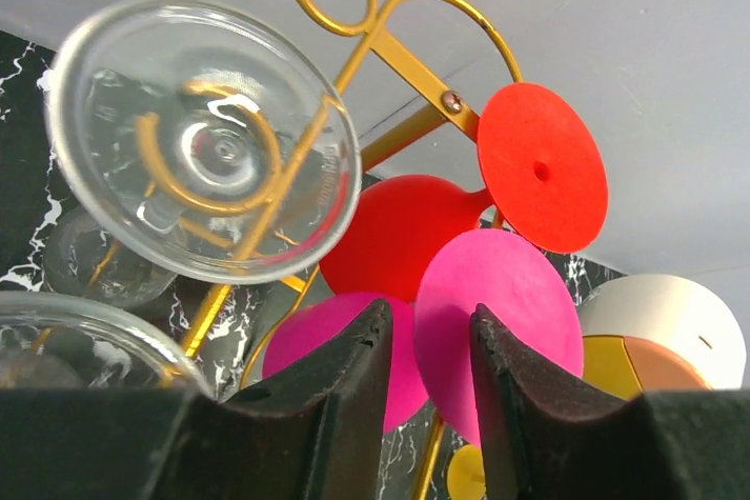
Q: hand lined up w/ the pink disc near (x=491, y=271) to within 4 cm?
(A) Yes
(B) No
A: (A) Yes
